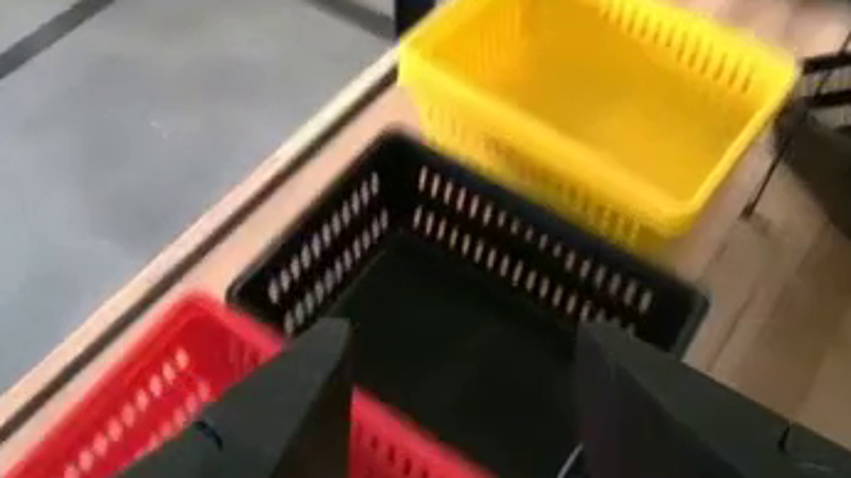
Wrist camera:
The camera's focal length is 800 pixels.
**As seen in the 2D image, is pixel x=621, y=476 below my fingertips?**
yes

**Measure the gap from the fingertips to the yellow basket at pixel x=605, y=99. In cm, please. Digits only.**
36.5

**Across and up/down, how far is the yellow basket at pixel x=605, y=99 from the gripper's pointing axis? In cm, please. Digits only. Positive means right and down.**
10.1, 3.3

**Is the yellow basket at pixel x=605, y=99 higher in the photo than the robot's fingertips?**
yes

